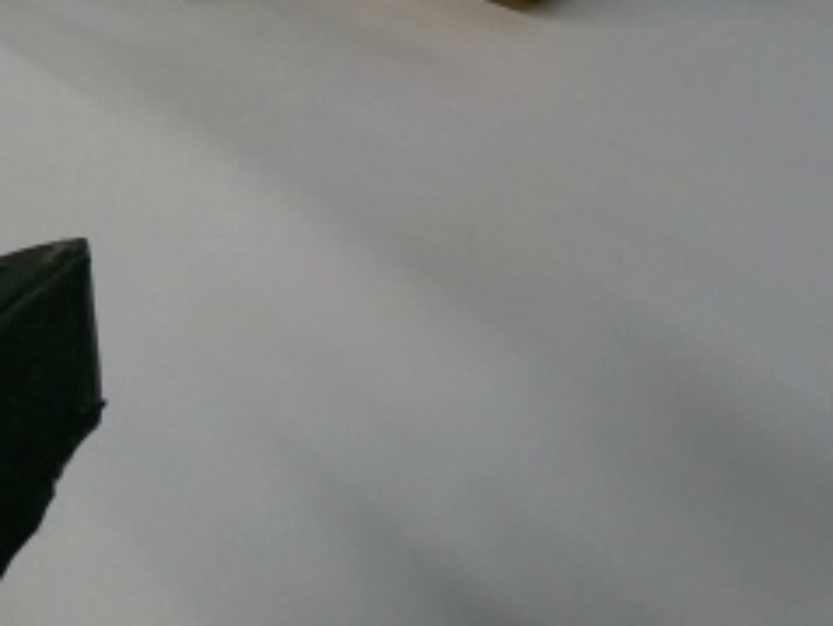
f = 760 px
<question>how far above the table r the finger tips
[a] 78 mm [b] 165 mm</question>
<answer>[a] 78 mm</answer>
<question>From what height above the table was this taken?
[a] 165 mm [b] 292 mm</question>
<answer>[a] 165 mm</answer>
